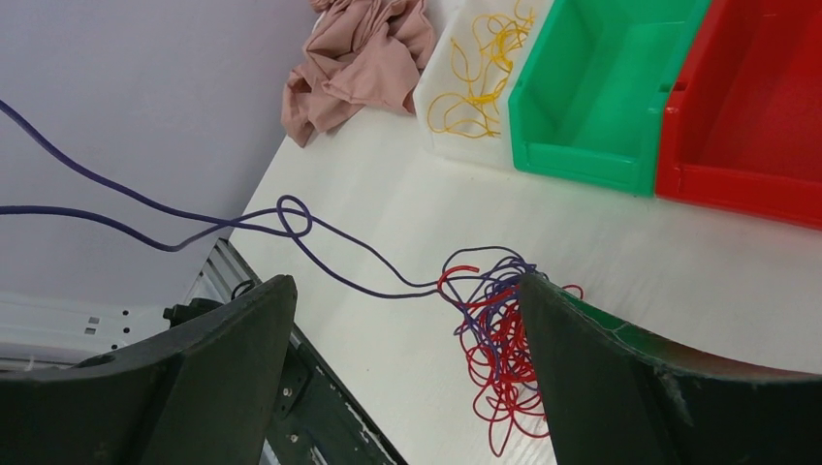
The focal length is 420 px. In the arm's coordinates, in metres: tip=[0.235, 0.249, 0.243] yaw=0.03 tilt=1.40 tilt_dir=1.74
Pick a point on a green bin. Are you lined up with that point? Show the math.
Green bin: at (612, 46)
Going straight down, the gripper lands at: (599, 365)
Error right in the picture ≈ 0.070 m
Error up in the picture ≈ 0.282 m
Picture right, in the arm's axes = (cos(yaw), sin(yaw)) = (cos(0.03), sin(0.03)) = (1.000, 0.030)
Picture up, in the arm's axes = (-sin(yaw), cos(yaw)) = (-0.030, 1.000)
Move = error right × picture right + error up × picture up = 0.070 × (1.000, 0.030) + 0.282 × (-0.030, 1.000) = (0.062, 0.284) m
Goal = tip + move = (0.235, 0.249) + (0.062, 0.284) = (0.297, 0.533) m
Distance to move = √(0.062² + 0.284²) = 0.291 m
Lined up (within 0.02 m)? 0.291 ≥ 0.02, so no
